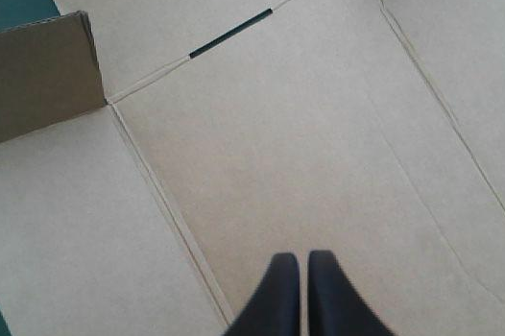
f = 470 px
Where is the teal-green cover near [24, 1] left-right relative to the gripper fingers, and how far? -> Approximately 18.5 cm left.
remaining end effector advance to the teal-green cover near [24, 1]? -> Still 24.3 cm.
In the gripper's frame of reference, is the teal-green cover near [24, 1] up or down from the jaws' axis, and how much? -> It's 5.9 cm up.
